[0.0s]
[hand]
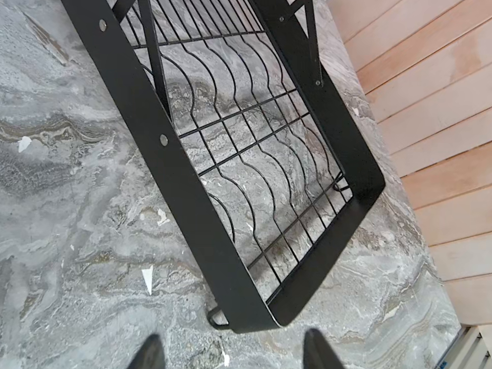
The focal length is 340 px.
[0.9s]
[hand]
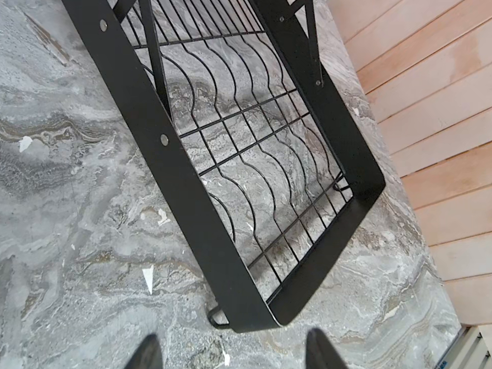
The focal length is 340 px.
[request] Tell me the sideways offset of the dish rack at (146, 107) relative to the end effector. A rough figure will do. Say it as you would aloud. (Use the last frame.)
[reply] left sixty-three millimetres
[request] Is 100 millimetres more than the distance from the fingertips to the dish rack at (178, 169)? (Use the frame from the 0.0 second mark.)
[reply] no
